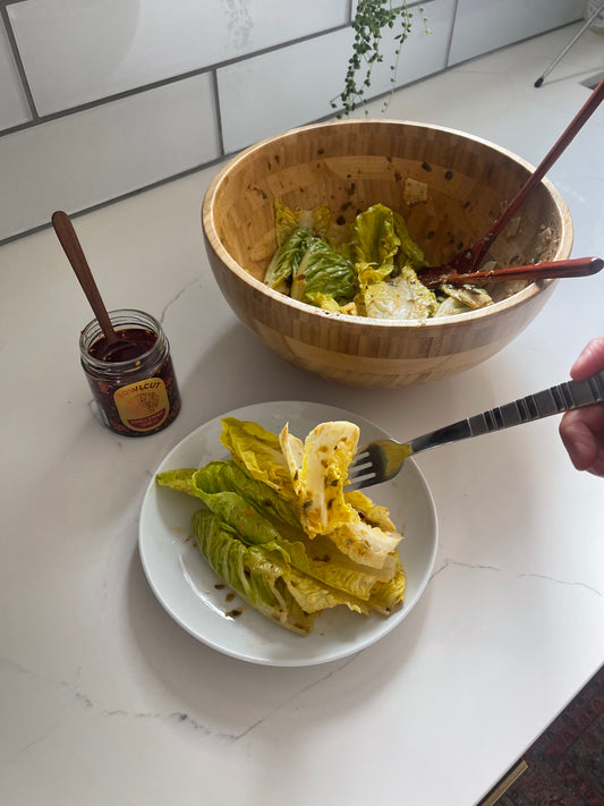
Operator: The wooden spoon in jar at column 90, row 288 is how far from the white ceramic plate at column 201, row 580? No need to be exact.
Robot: 21 cm.
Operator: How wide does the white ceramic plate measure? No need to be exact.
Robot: 19 cm.
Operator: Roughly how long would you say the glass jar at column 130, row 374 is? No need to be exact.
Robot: 9 cm.
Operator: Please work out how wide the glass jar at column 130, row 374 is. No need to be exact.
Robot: 6 cm.
